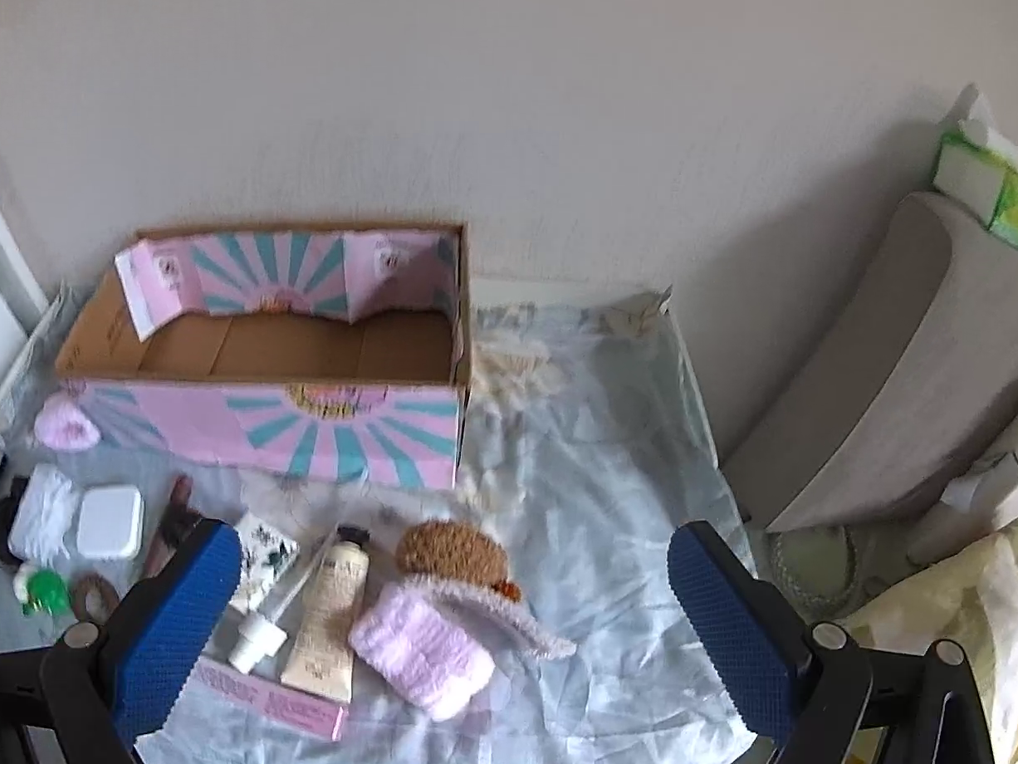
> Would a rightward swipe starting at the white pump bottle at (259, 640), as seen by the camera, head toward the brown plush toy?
yes
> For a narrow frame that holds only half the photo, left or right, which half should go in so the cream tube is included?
left
